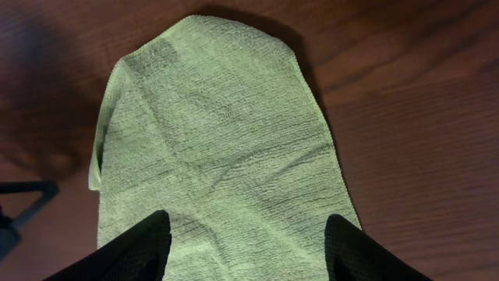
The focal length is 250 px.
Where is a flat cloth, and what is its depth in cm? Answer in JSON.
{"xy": [218, 140], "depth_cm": 24.3}
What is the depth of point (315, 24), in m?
0.204
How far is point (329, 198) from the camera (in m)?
0.221
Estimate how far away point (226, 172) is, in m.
0.242
